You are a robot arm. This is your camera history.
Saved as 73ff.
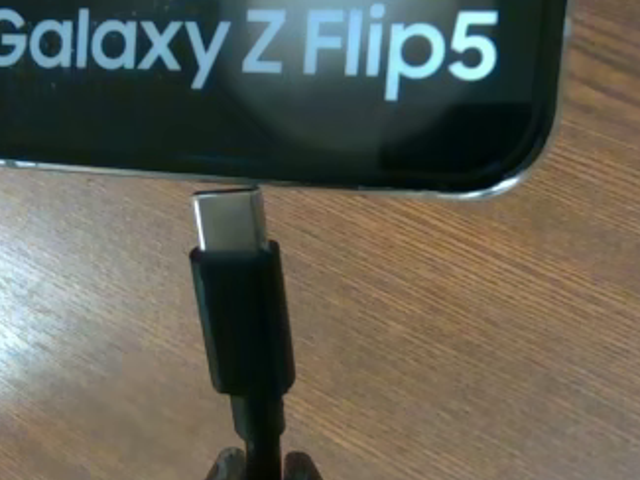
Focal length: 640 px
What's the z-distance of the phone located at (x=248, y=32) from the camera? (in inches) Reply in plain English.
About 2.6 inches.
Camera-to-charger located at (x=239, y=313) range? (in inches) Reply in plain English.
Depth: 3.2 inches.
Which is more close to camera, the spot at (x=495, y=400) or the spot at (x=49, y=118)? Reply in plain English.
The spot at (x=49, y=118).
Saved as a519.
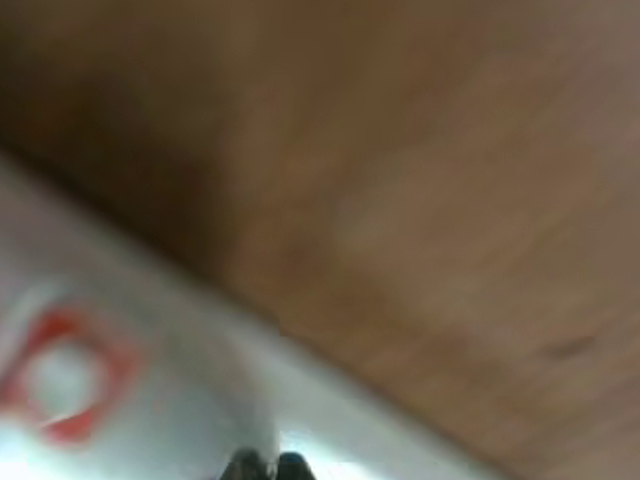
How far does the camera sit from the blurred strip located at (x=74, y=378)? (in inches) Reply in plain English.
Close to 3.9 inches.
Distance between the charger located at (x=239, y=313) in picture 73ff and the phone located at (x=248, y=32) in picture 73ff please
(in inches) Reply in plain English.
They're about 1.4 inches apart.
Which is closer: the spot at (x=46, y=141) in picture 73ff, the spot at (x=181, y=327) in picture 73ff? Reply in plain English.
That would be the spot at (x=46, y=141) in picture 73ff.
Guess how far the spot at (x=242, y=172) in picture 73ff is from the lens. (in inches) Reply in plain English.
The spot at (x=242, y=172) in picture 73ff sits about 2.7 inches away.
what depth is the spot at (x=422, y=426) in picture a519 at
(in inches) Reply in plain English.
4.7 inches or so.
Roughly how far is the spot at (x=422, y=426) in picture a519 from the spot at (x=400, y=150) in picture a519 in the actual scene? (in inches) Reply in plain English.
Roughly 2.2 inches.
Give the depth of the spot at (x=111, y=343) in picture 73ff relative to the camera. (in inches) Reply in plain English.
12.3 inches, roughly.
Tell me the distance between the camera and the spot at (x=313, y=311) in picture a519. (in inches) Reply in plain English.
That's 4.4 inches.
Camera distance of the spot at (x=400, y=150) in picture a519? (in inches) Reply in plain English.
It's about 3.7 inches away.
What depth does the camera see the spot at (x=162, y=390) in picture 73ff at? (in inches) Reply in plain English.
Estimated at 12.0 inches.
